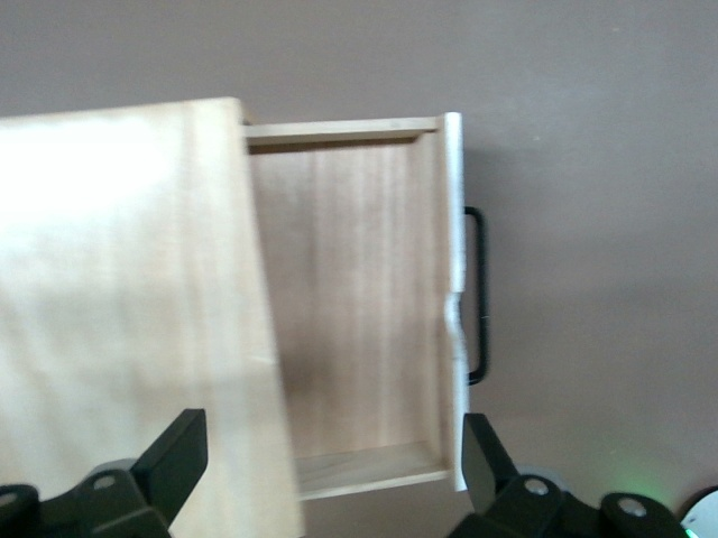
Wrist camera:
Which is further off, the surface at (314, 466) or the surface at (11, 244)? surface at (314, 466)
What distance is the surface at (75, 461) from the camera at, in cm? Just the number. 32.5
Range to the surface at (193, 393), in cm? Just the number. 32.3
